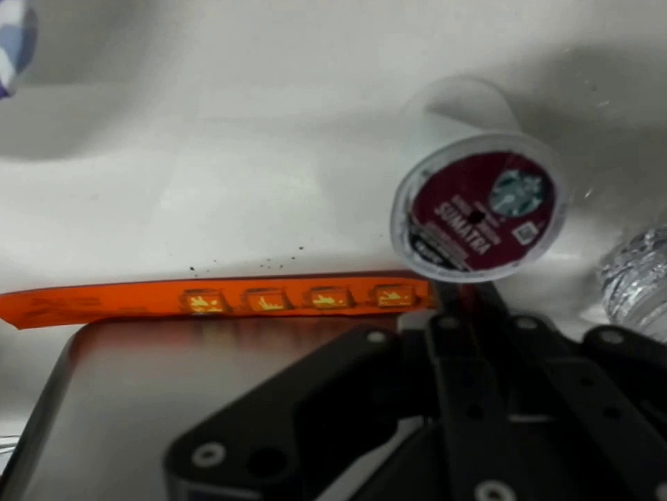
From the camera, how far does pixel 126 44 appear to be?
0.489 ft

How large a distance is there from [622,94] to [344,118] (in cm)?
8.5

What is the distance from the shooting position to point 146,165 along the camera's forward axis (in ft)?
0.589

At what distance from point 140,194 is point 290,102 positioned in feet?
0.225

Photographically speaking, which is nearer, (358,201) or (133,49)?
(133,49)

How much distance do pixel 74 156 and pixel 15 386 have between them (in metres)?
0.179

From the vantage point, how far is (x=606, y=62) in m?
0.144

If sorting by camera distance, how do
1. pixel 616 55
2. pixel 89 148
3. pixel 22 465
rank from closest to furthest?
pixel 616 55 < pixel 89 148 < pixel 22 465

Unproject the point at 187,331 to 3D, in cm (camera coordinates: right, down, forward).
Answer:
(-6.4, 3.6, 22.9)

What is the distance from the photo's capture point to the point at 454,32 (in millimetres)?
141

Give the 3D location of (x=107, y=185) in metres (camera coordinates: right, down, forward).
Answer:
(-0.080, -0.023, 0.186)

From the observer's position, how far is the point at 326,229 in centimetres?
19.7

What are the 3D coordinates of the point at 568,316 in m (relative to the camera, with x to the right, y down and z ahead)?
(0.109, 0.030, 0.229)

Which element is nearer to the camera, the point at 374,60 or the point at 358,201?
the point at 374,60

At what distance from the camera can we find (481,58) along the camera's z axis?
146 millimetres

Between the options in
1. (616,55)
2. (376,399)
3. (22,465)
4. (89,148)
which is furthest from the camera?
(22,465)

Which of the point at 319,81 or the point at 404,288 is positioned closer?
the point at 319,81

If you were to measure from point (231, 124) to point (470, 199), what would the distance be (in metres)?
0.082

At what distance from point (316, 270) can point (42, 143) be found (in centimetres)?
10.6

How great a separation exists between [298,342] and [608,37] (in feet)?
0.514

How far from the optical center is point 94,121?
0.168m

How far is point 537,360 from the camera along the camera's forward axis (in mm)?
107

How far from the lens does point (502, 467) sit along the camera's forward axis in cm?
7.2
